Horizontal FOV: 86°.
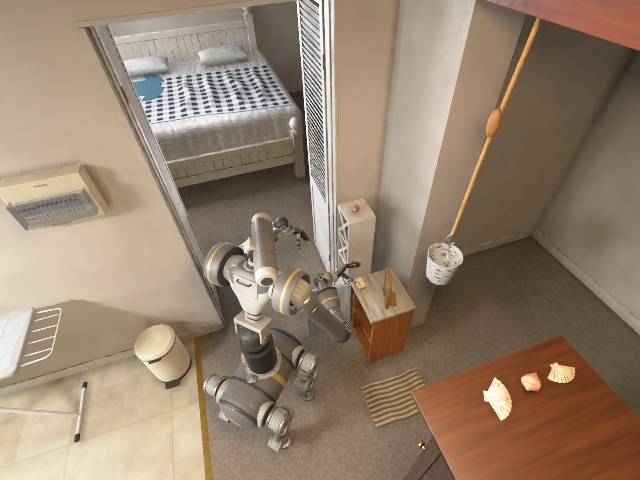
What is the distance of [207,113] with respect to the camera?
3.521 metres

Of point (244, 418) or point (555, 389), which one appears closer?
point (555, 389)

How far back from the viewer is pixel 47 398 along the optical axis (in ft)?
7.656

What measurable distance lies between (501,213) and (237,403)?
2404 millimetres

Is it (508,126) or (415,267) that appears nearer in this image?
(415,267)

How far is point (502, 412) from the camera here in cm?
86.4

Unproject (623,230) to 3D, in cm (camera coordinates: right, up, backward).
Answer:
(211.2, 6.6, -240.7)

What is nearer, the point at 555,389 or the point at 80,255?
the point at 555,389

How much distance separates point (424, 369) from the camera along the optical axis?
236.8cm

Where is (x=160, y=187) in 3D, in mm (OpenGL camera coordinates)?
(-800, 263, -1734)

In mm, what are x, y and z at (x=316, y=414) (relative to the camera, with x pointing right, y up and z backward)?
(-22, -1107, -2195)

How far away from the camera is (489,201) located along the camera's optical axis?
2.641 metres

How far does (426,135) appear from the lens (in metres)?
1.538

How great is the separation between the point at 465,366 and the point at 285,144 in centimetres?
265.1

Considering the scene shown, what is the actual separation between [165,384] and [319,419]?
1.057 metres

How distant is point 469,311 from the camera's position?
8.755 ft

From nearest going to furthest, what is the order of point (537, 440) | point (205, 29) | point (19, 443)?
point (537, 440), point (19, 443), point (205, 29)

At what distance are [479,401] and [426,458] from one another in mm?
321

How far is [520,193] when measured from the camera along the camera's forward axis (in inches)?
106.29

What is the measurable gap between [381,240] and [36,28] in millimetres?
1980

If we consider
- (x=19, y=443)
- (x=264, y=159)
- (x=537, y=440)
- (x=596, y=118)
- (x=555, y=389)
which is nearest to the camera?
(x=537, y=440)

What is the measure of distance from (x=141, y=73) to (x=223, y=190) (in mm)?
1908

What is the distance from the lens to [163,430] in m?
2.165
